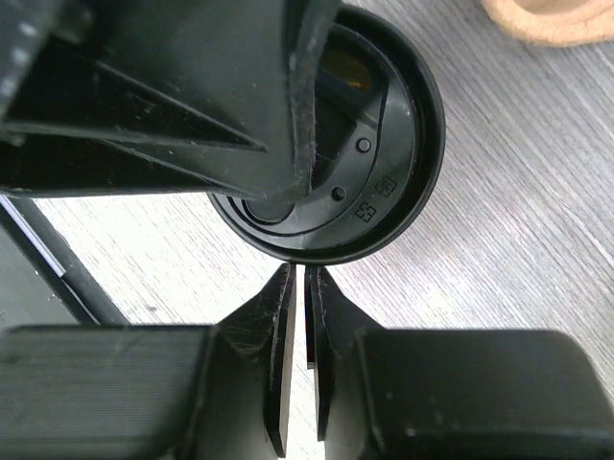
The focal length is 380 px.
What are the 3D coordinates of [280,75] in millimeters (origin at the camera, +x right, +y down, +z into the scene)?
(-5, -26, 62)

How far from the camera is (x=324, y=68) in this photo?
0.373 ft

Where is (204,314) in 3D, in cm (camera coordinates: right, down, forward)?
(-7.4, 6.1, 26.7)

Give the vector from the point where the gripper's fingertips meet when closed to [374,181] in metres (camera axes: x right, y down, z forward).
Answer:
(0.023, -0.033, -0.032)

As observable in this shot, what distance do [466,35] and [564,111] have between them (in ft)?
0.203

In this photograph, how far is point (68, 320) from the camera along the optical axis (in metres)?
0.300

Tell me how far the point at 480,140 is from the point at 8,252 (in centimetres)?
35.5

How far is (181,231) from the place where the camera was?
256 millimetres

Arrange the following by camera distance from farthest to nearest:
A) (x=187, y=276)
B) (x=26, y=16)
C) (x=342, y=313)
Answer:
(x=187, y=276) > (x=342, y=313) > (x=26, y=16)

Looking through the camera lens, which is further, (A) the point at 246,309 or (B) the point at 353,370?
(A) the point at 246,309

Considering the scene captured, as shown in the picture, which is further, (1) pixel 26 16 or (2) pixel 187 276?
(2) pixel 187 276

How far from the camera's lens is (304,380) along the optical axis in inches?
10.13

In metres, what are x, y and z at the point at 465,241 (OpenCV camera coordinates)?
(0.089, 0.007, 0.211)

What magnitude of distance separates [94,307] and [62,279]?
3.6 centimetres

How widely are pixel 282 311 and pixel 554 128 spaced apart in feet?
0.569

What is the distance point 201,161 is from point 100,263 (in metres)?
0.238

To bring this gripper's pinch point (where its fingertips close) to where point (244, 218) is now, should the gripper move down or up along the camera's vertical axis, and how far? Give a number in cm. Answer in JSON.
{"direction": "up", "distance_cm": 2.2}

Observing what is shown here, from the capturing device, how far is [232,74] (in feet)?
0.202

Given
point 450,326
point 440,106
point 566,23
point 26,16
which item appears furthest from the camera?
point 450,326

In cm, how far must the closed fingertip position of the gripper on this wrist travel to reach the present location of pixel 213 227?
11.9

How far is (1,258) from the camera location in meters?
0.303

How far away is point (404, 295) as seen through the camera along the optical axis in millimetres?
227

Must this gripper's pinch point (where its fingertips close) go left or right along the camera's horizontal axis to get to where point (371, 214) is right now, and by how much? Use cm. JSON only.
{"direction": "right", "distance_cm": 2.3}

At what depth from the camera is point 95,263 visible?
11.07 inches

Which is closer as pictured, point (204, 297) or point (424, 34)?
point (424, 34)

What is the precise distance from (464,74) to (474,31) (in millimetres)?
21

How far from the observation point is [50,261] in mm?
302
